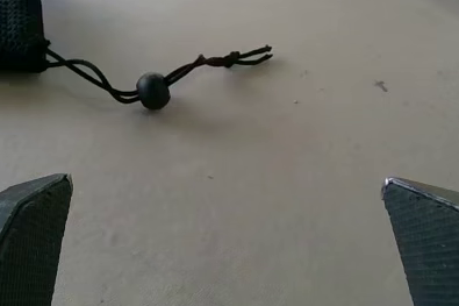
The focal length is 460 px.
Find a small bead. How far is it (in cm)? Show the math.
Pixel: (155, 94)
Edge pixels: (145, 75), (161, 109)
Apparent size = √((161 - 145)² + (109 - 75)²) = 38 px
Real size ≈ 1.4 cm
Depth = focal length × real size / apparent size = 460 × 1.4 / 38 = 16.9 cm
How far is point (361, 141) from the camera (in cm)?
18.3
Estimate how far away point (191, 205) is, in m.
0.155
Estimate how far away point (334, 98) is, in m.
0.199
